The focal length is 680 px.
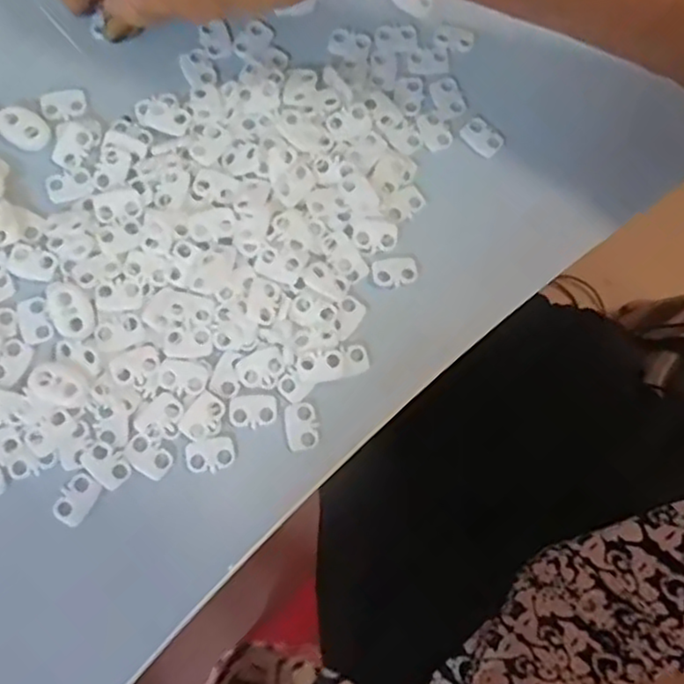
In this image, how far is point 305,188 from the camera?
0.917 feet

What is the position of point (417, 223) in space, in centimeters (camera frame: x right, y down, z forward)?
(3.1, -4.9, 28.5)

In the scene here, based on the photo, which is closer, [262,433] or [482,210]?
[262,433]

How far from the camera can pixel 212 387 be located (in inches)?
10.24

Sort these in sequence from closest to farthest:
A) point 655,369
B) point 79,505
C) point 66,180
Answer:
point 79,505 < point 66,180 < point 655,369

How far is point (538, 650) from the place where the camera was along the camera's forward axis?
0.342 metres

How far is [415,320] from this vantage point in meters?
0.278

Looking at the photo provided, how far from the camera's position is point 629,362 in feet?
1.479

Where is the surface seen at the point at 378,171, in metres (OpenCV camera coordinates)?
(0.015, -0.071, 0.287)

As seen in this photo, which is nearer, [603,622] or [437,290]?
[437,290]

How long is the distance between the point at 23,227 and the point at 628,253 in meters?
1.047

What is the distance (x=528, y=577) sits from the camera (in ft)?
1.173

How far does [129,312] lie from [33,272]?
0.041 metres

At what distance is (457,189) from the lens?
292mm

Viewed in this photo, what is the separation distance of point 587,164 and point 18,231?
0.241 meters

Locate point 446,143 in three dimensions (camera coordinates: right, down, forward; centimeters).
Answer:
(4.4, -8.4, 29.5)

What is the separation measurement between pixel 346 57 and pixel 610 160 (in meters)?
0.124

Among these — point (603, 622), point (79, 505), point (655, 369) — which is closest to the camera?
point (79, 505)

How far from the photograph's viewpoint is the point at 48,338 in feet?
0.842

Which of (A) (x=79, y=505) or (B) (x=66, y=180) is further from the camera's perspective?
(B) (x=66, y=180)

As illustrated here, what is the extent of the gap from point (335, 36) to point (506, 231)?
11.3 centimetres

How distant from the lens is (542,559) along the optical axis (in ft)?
1.186

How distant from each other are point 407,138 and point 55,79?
15.0cm
